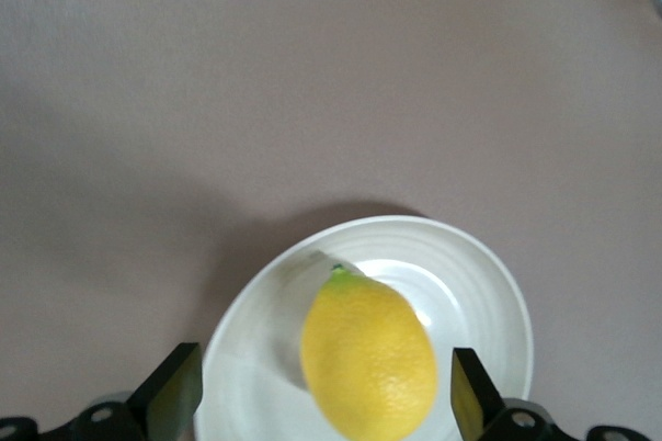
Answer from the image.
Query: What does the arm have to do, in the gripper's frame, to bring its fingertips to the lemon @ x=366, y=352? Answer in meters.
Result: 0.015 right, 0.000 up and 0.013 forward
Query: Camera-to-plate @ x=259, y=416 range? Answer in meters. Digits only.
Result: 0.226
Query: how about the plate @ x=259, y=416, up or down from the tool axis in the gripper cam?
Result: down
Query: Relative to the hand, does the plate @ x=259, y=416 fall on the left or right?
Result: left
